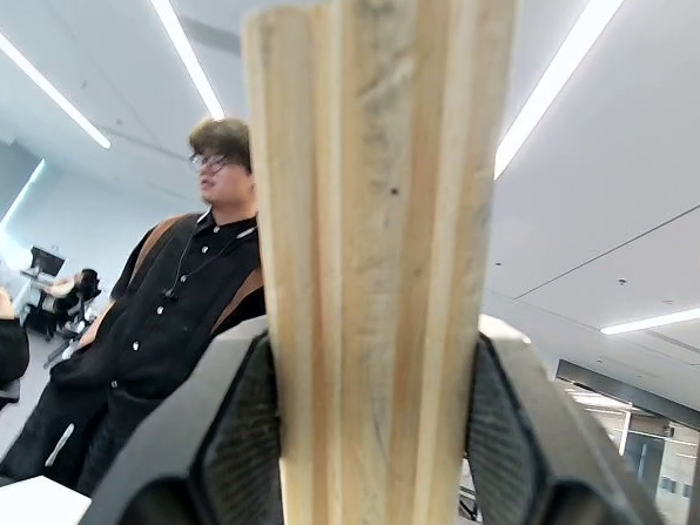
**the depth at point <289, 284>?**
7.3 cm

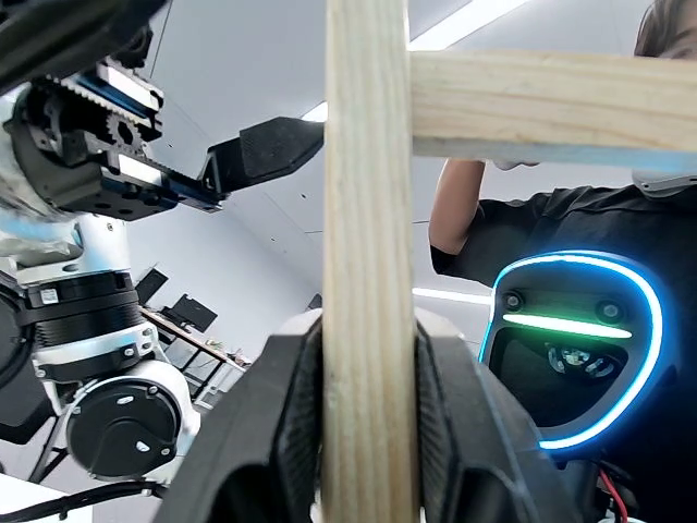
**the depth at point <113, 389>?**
22.2 cm

